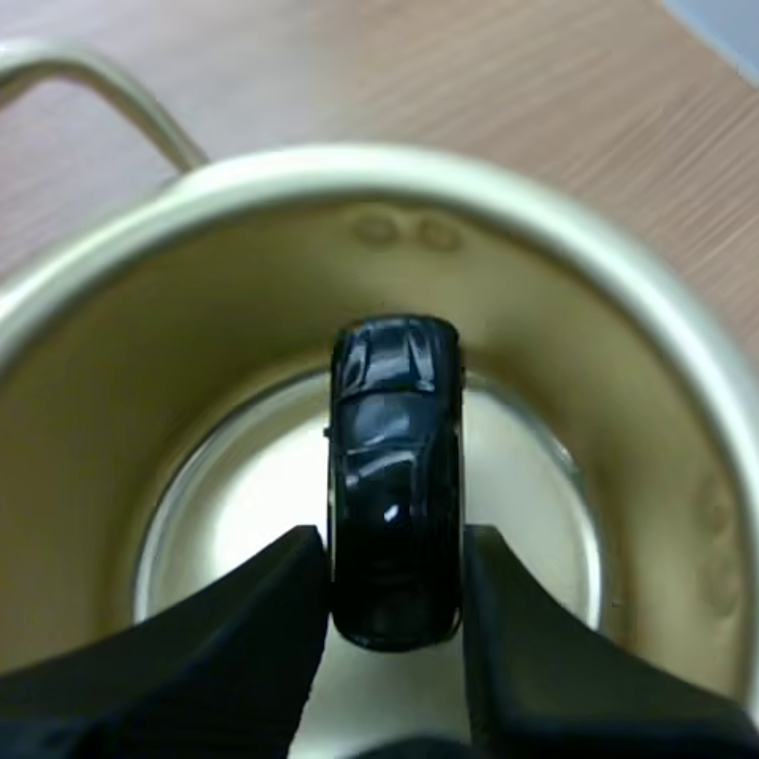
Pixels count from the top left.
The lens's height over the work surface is 17.6 cm.
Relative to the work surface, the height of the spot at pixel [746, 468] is 7.3 cm.
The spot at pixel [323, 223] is 6.8 cm above the work surface.
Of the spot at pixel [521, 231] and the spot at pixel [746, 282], the spot at pixel [746, 282] is lower.
